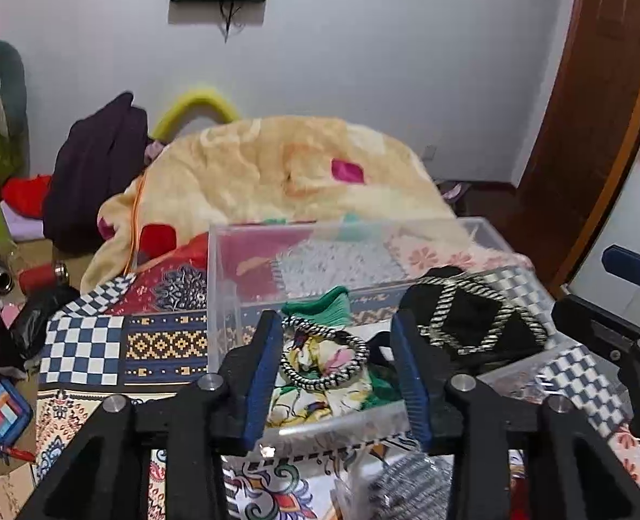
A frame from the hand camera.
How far into the scene is pixel (381, 489), counting from the camera? Give it in centimeters. Number only.
16
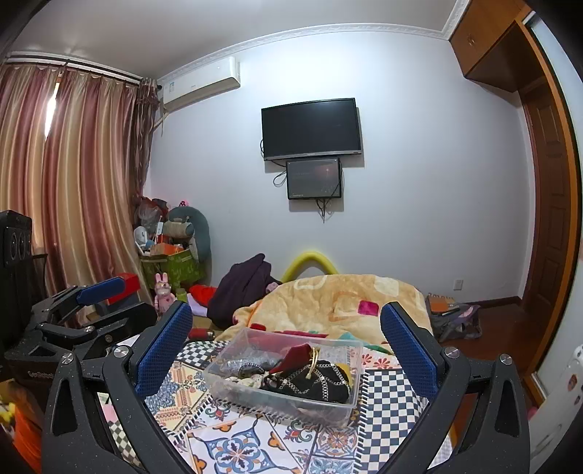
How far into the scene is pixel (203, 55), counting from the camera? Give it in centimeters. Number only.
158
